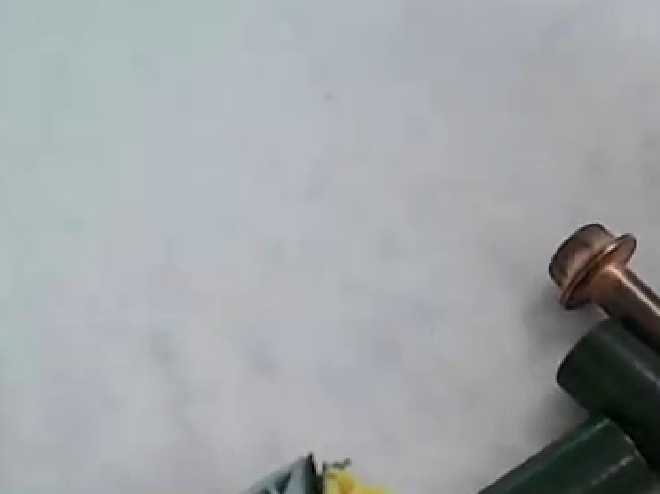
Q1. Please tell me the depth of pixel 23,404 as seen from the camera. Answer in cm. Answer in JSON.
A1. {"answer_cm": 21.8}

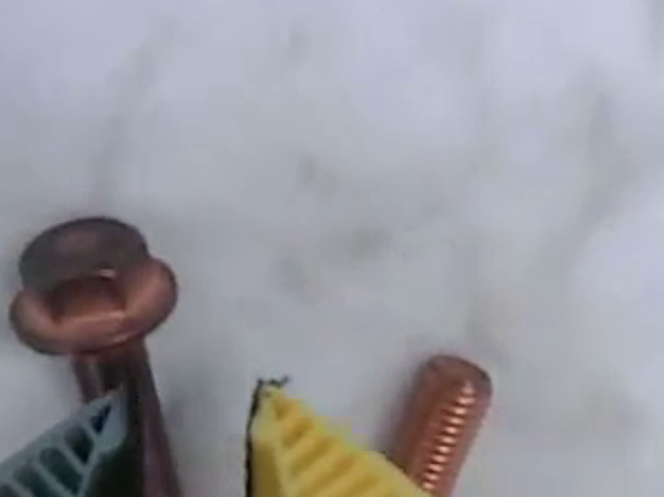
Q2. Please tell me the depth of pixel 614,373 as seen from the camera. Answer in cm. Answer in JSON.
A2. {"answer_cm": 15.0}

